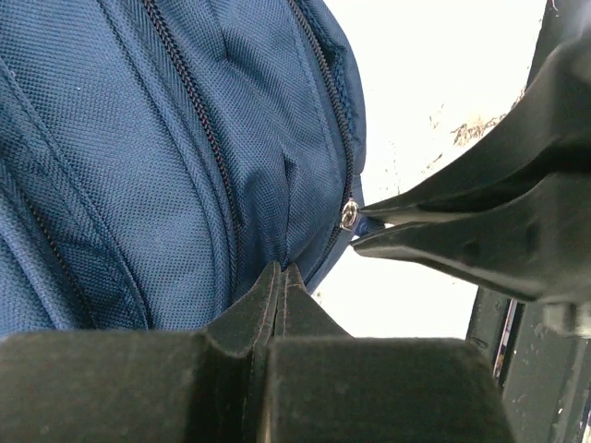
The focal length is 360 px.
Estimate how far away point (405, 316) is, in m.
0.264
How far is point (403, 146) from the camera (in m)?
0.260
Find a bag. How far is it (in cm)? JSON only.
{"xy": [183, 137], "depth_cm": 10.7}
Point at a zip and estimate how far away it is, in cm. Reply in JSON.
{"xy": [210, 131], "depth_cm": 11.4}
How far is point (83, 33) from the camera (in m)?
0.099
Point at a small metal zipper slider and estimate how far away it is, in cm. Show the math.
Location: (349, 214)
Edge pixels: (345, 229), (354, 201)
Size in the image = √((354 - 345)² + (229 - 201)²) = 29 px
Actual size ≈ 1.3 cm
Depth = focal length × actual size / size in the image = 360 × 1.3 / 29 = 16.1 cm
